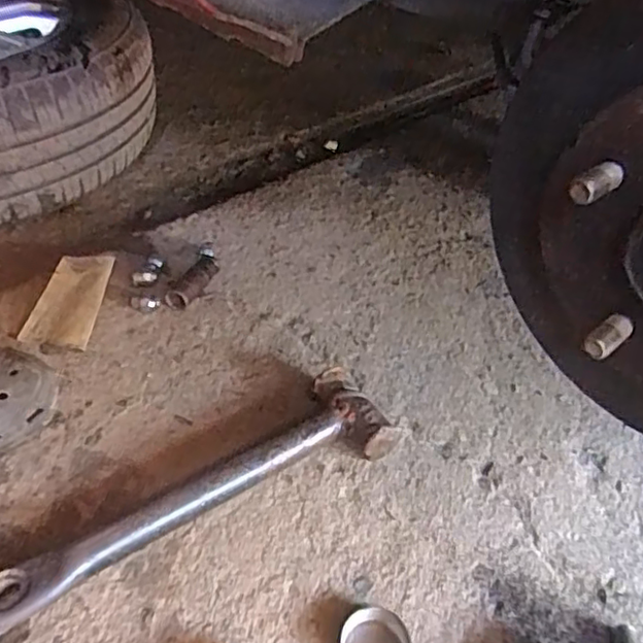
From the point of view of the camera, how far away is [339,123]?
1118 mm

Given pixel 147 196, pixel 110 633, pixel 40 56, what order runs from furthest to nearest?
pixel 147 196 → pixel 40 56 → pixel 110 633

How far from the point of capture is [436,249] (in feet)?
2.756

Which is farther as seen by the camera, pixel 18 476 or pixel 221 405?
pixel 221 405

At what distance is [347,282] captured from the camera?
77.9 centimetres

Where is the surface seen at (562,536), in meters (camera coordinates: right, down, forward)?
(0.207, 0.182, 0.547)

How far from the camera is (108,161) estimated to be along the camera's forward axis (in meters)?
0.834

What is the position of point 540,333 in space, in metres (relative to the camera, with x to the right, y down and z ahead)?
(0.120, 0.005, 0.344)

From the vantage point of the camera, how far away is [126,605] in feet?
1.586

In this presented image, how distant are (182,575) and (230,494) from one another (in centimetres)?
7.0

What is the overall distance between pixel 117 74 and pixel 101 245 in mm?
217

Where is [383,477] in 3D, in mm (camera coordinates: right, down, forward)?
(57, 138, 578)

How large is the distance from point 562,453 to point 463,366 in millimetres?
134

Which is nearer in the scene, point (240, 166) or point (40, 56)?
point (40, 56)

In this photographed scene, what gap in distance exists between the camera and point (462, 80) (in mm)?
1220

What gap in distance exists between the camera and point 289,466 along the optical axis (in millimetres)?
579

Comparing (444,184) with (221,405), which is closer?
(221,405)

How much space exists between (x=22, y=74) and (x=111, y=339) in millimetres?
313

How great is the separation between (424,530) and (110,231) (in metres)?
0.542

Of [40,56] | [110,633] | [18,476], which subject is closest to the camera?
[110,633]

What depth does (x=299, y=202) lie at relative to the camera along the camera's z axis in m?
0.898

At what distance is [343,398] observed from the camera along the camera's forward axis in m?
0.594

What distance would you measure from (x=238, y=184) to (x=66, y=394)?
1.420 ft
